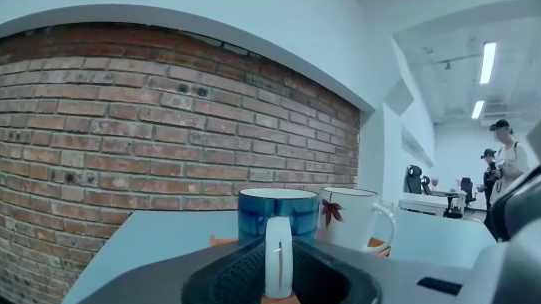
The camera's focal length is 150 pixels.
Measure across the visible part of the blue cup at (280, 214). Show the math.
Real size ≈ 6.7 cm
Edge pixels: (238, 214), (318, 214)
Size in the image = 318 − 238 = 80 px
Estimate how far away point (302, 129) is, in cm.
73.4
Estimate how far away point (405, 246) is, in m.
0.304
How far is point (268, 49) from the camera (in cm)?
52.1
